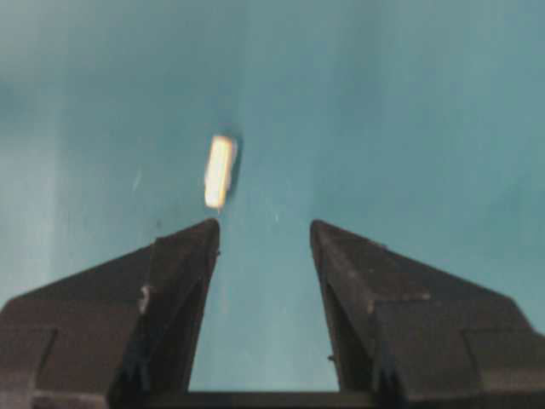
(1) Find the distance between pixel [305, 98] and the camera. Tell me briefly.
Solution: Roughly 22.8cm.
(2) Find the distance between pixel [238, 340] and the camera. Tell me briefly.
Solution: Roughly 23.8cm.
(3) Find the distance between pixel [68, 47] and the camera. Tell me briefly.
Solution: Roughly 22.9cm.
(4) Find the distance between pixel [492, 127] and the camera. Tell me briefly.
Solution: Roughly 22.7cm.
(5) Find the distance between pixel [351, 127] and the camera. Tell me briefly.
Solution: Roughly 22.9cm.
